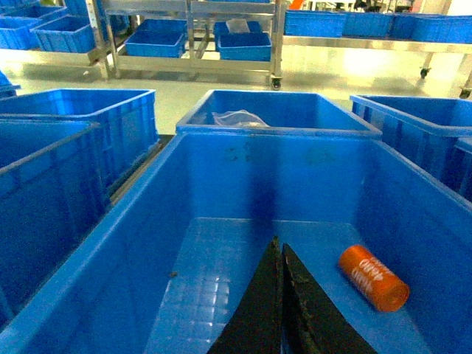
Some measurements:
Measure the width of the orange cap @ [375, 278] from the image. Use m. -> 0.043 meters
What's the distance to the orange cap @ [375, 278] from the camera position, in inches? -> 13.8 inches
